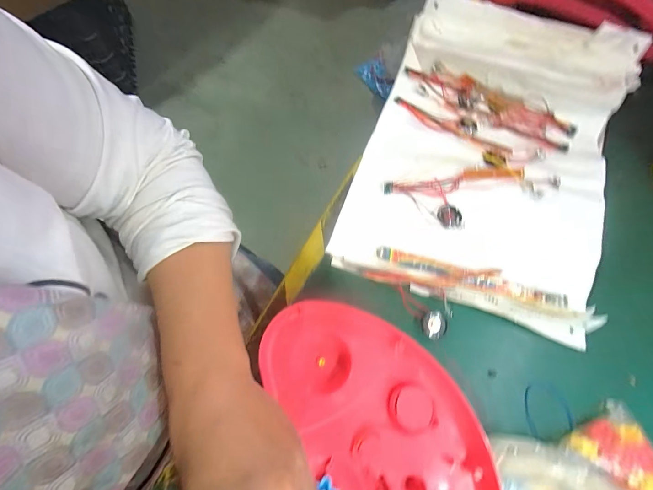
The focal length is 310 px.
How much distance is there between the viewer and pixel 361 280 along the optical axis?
355 millimetres

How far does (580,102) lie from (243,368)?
0.51 m

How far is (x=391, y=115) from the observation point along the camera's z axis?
414 millimetres

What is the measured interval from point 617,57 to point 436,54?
0.22 meters

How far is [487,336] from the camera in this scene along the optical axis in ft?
1.08

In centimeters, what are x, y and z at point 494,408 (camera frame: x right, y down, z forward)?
(16.7, 16.2, 30.3)

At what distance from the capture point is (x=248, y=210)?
5.225 feet

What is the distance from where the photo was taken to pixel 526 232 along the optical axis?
1.138 feet

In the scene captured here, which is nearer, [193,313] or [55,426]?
[55,426]

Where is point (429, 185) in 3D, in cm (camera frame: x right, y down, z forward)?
(12.2, -7.1, 36.4)

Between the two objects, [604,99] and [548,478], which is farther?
[604,99]

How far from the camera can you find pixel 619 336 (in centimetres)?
33.1

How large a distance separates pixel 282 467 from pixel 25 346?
14.5cm

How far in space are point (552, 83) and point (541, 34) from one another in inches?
2.70

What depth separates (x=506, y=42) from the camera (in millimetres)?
402

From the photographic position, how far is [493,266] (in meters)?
0.34

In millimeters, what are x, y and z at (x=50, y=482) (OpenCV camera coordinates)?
(-140, 120, 155)

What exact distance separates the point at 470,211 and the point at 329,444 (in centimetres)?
28.2

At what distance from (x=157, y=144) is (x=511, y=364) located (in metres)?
0.40

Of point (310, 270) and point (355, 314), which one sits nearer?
point (355, 314)

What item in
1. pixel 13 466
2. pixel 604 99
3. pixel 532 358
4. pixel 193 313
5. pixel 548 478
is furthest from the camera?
pixel 604 99

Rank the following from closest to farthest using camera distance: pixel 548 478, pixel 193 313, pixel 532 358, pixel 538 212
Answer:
pixel 193 313, pixel 548 478, pixel 532 358, pixel 538 212

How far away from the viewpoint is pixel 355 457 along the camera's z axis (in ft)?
0.86
